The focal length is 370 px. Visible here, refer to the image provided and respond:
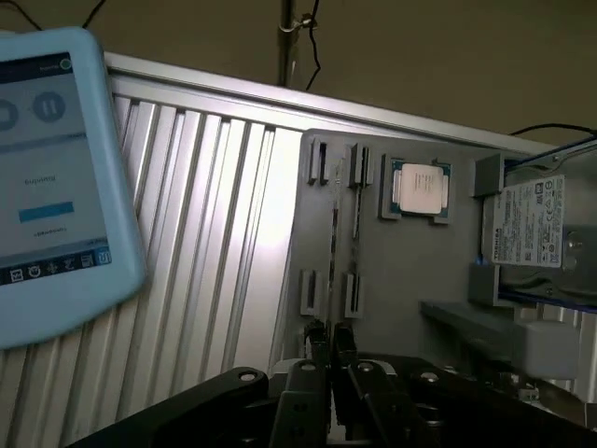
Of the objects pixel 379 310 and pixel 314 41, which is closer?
pixel 379 310

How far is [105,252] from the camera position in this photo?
272 millimetres

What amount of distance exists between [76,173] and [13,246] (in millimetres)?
70

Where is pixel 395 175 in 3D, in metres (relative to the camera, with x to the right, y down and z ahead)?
(0.083, -0.044, 0.311)

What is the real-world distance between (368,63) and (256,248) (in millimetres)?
1130

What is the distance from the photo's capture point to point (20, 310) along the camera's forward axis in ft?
0.867

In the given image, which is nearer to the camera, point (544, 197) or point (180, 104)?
point (544, 197)

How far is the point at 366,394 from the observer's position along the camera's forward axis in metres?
0.091

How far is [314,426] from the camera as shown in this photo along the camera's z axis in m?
0.077

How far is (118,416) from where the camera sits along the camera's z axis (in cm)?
30.3

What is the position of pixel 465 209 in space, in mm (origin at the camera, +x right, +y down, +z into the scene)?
(149, -17, 326)

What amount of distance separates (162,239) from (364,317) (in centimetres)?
18.4

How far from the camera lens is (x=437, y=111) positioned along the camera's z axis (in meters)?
1.261

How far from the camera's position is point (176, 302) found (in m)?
0.312

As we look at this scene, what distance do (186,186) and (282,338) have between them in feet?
0.512

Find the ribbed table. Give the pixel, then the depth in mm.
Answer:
[244,242], 321 mm

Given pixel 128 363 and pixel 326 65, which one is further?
pixel 326 65

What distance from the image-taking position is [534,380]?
249 mm
